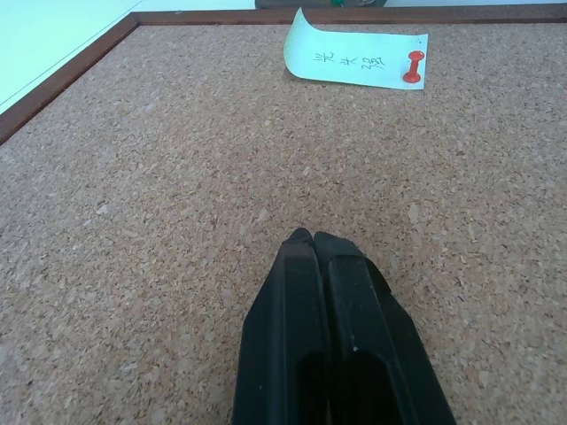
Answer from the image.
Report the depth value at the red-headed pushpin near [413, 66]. ~15.5 centimetres.
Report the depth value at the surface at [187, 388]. ~8.6 centimetres.
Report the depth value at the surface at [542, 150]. ~12.4 centimetres.
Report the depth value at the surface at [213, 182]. ~13.2 centimetres.
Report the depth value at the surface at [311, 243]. ~9.3 centimetres.
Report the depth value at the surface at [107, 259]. ~11.4 centimetres.
